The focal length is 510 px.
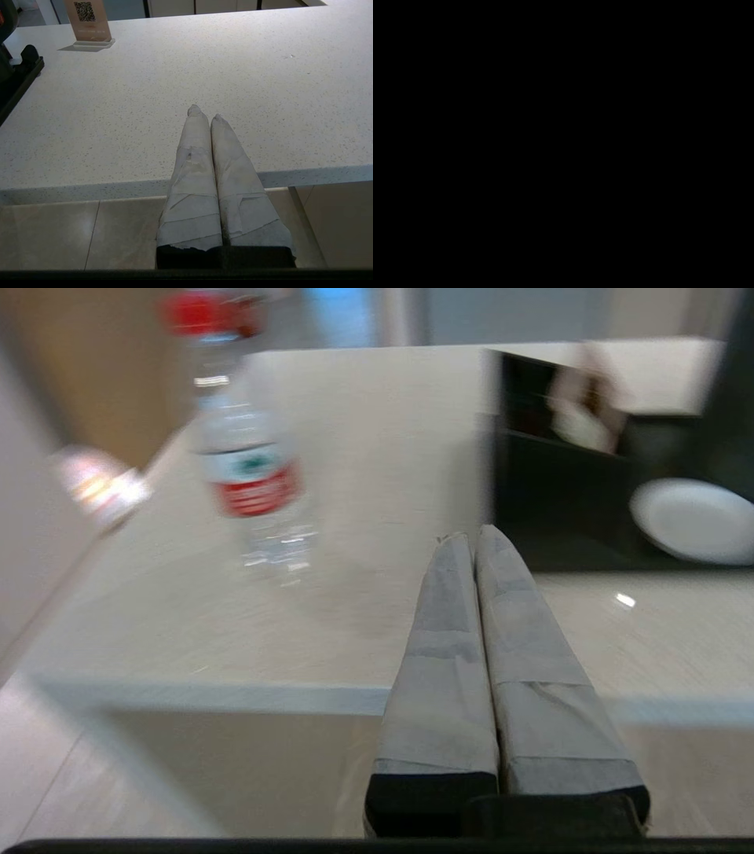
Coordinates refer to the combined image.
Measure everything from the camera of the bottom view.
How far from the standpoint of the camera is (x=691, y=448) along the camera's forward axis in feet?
1.498

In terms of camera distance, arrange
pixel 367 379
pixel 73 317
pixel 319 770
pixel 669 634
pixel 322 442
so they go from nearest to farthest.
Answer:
pixel 669 634 < pixel 322 442 < pixel 367 379 < pixel 319 770 < pixel 73 317

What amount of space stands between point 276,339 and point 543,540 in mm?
3110

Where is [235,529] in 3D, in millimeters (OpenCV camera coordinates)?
(-130, -39, 489)

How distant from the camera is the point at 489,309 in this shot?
1.669 meters

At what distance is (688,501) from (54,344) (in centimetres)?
200.9

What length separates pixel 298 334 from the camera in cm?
313.2

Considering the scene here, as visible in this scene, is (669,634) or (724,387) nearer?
(669,634)

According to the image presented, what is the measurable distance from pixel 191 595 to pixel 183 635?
4.3 cm

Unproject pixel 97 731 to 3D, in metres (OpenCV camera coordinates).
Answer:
(-0.237, 0.136, 0.454)

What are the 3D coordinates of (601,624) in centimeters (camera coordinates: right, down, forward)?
(16.4, 3.8, 35.7)

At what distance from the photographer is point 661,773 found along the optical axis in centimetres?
106.1

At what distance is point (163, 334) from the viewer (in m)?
2.372

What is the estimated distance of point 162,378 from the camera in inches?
92.57

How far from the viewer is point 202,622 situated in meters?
0.411

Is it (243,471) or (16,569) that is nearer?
(243,471)

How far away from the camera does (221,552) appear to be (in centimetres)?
47.0

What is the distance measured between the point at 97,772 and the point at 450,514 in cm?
120.4

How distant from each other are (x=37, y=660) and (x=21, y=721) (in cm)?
123.6

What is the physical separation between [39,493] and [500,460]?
166.2 cm

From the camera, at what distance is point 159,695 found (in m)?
0.389

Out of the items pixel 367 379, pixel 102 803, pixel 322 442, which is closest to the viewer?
pixel 322 442

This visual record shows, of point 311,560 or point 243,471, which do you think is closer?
point 243,471
